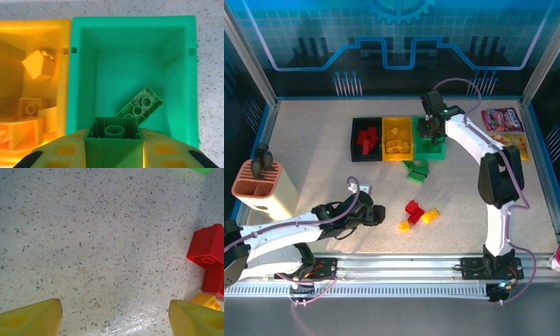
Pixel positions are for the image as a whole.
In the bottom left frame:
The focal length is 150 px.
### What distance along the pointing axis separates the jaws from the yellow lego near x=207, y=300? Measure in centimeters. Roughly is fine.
5

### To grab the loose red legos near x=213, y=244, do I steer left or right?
right

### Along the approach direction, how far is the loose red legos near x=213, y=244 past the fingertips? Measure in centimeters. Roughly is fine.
7

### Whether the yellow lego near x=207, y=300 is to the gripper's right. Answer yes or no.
yes

